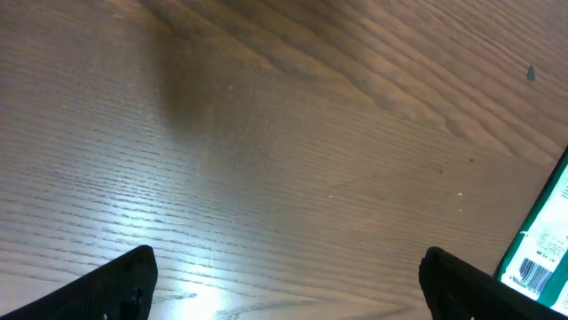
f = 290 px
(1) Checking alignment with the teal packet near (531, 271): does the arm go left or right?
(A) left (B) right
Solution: B
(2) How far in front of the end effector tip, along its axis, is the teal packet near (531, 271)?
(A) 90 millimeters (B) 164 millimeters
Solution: B
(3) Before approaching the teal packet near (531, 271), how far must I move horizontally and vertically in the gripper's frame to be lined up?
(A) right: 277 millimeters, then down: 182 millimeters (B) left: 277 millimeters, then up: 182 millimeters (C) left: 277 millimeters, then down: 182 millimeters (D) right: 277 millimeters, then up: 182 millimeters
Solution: A
